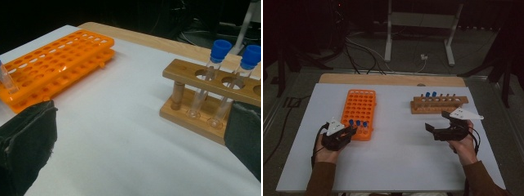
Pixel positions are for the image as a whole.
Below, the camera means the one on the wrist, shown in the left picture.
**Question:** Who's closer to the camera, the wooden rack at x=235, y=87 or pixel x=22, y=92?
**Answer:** the wooden rack at x=235, y=87

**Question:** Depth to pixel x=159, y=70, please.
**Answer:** 36.8 cm

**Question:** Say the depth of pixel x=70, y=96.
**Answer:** 33.0 cm

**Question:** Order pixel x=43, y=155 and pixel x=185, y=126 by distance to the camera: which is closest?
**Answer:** pixel x=43, y=155

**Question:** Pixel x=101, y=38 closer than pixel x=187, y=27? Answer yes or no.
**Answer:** yes

